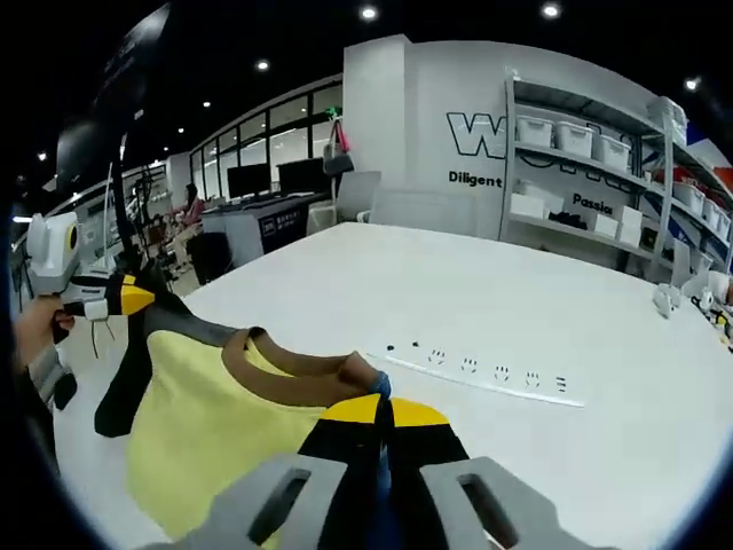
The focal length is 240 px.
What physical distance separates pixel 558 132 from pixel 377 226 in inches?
64.27

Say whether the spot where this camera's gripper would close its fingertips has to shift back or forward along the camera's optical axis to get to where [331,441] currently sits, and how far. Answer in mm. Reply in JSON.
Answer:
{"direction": "back", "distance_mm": 59}

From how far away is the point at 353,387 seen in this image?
5.42 inches

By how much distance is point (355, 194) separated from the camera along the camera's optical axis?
2.058 m

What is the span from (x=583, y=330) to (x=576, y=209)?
223.6 cm

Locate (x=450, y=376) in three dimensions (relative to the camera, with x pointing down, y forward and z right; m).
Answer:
(0.102, 0.257, 0.081)

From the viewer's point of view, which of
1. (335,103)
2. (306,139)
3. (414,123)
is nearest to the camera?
(414,123)

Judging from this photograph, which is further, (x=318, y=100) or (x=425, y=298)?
(x=318, y=100)

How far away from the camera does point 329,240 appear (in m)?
0.747

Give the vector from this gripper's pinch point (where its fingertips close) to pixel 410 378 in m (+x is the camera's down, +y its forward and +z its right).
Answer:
(0.048, 0.130, 0.023)

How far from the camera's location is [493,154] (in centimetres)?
187.1

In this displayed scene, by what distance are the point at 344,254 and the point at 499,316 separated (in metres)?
0.409

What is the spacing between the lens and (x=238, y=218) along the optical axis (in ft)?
5.916

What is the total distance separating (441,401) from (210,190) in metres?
6.352

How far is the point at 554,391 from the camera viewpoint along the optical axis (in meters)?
0.213

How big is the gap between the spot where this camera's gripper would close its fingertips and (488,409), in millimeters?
148

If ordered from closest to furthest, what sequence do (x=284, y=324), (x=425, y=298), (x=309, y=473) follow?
(x=309, y=473), (x=284, y=324), (x=425, y=298)

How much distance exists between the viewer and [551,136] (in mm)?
1206

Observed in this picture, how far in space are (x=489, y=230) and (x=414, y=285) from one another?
2092 millimetres

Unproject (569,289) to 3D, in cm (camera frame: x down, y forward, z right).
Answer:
(0.4, 43.3, 43.7)

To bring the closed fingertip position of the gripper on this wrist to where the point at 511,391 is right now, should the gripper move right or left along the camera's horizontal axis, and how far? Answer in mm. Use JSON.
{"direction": "right", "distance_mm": 137}

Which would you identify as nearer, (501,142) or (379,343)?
(379,343)

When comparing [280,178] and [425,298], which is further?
[280,178]

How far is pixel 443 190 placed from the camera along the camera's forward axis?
2.234 metres

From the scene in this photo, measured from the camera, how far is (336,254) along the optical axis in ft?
2.045

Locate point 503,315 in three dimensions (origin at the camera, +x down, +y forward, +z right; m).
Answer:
(0.047, 0.360, 0.202)

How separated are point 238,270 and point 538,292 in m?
0.709
